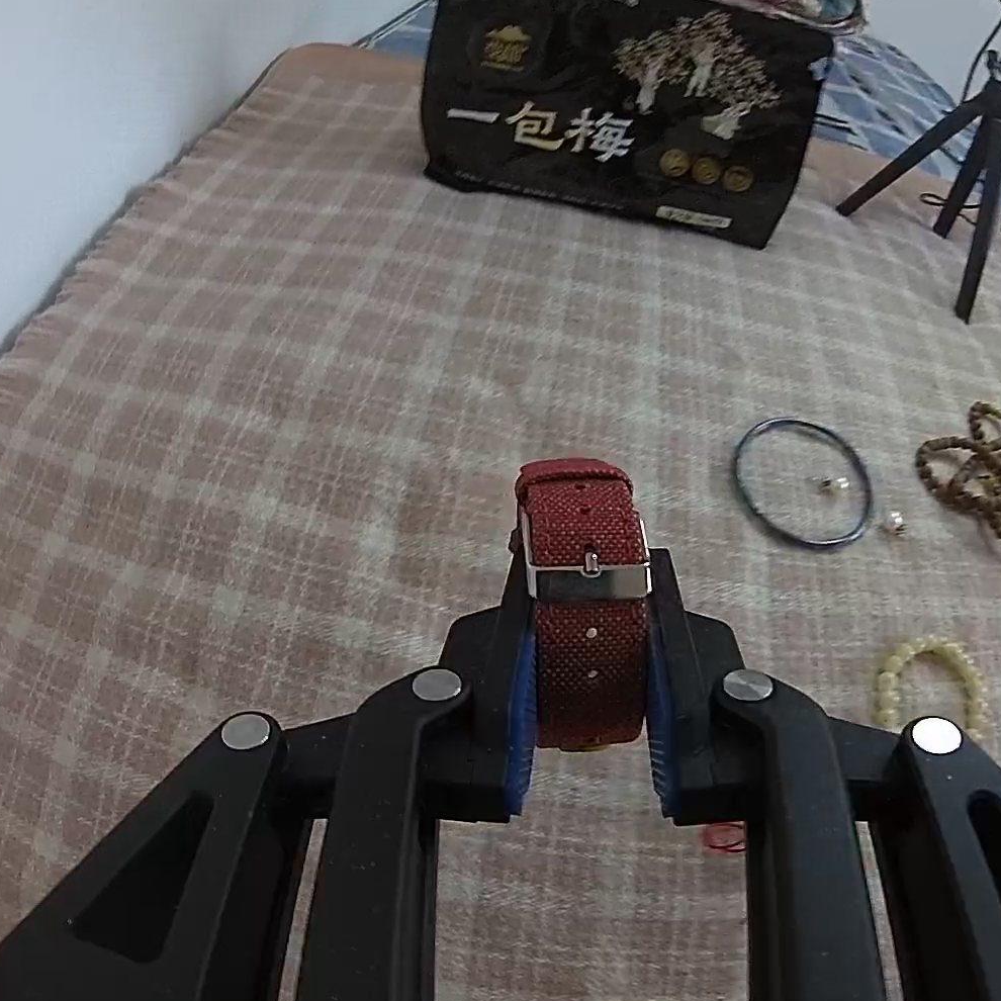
Of the black snack bag @ (575,86) and the red watch, the more compact one in real life is the red watch.
Toward the black snack bag @ (575,86), the red watch @ (581,529) needs a camera-frame move of 5 mm left, 212 mm up and 228 mm forward.
